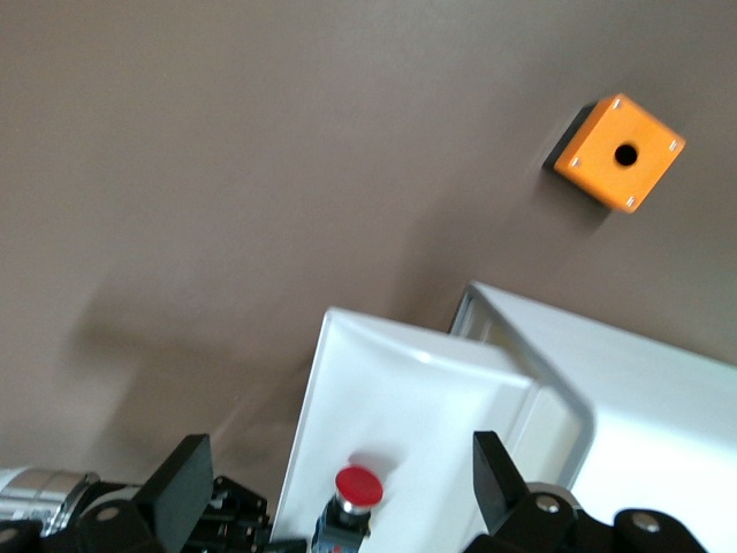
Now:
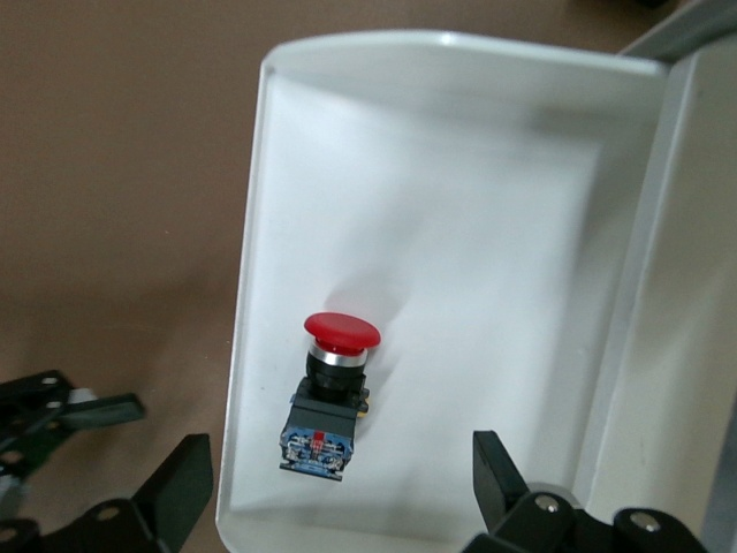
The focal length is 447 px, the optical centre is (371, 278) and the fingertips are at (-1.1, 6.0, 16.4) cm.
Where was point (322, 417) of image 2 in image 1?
[340, 539]
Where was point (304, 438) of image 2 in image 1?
[327, 549]
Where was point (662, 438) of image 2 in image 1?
out of view
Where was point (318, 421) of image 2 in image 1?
[337, 541]
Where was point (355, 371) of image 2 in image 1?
[363, 514]
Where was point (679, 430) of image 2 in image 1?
out of view
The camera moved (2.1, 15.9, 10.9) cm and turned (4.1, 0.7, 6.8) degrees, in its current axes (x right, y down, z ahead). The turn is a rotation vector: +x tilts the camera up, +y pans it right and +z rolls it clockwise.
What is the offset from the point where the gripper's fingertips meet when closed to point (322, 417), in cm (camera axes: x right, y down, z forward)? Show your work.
Match in image 1: (340, 539)
Lens distortion: small
With the camera's turn undone = (340, 539) rotated by (-4.1, -0.7, -6.8) degrees = (368, 586)
Parallax in y = 586 - 417 = 169 px
Pixels from centre = 586 - 278 = 308 px
Depth = (focal length * move down - pixels from centre * move ahead) / parallax = (447 * 15.9 - 308 * 10.9) / 169 = (7107.3 - 3357.2) / 169 = 3750.1 / 169 = 22.2 cm
Right of the camera = (x - centre x) * depth / focal length = (322 - 371) * 22.2 / 447 = -2.4 cm
Down from the camera = (y - centre y) * depth / focal length = (417 - 278) * 22.2 / 447 = 6.9 cm
From the fingertips = (right, down, depth) - fingertips = (-2.4, 6.9, 22.2) - (-1.1, 6.0, 16.4) = (-1.3, 0.9, 5.8) cm
Would closing now pinch that exact spot? no
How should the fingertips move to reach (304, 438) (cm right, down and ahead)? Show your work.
Match in image 1: (327, 549)
Lens distortion: small
With the camera's turn undone = (327, 549) rotated by (-4.1, -0.7, -6.8) degrees = (355, 599)
Parallax in y = 599 - 438 = 161 px
Pixels from centre = 599 - 278 = 321 px
Depth = (focal length * move down - pixels from centre * move ahead) / parallax = (447 * 15.9 - 321 * 10.9) / 161 = (7107.3 - 3498.9) / 161 = 3608.4 / 161 = 22.4 cm
Right of the camera = (x - centre x) * depth / focal length = (304 - 371) * 22.4 / 447 = -3.4 cm
Down from the camera = (y - centre y) * depth / focal length = (438 - 278) * 22.4 / 447 = 8.0 cm
From the fingertips = (right, down, depth) - fingertips = (-3.4, 8.0, 22.4) - (-1.1, 6.0, 16.4) = (-2.3, 2.0, 6.0) cm
Would closing now pinch that exact spot? no
